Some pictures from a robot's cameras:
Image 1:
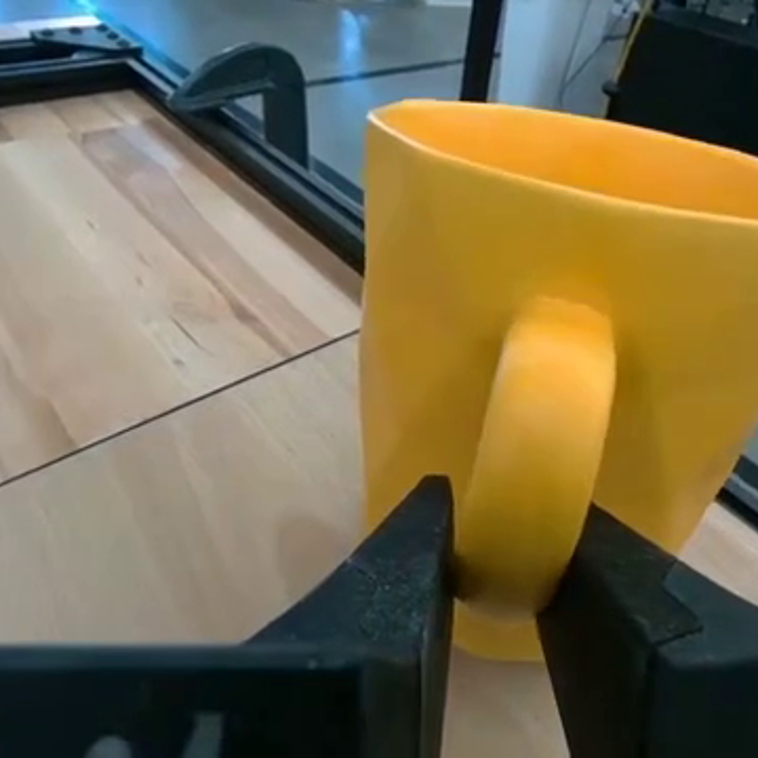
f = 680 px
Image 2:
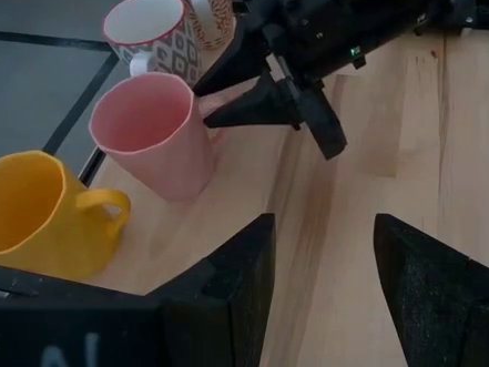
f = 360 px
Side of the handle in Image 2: left.
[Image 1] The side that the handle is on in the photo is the right.
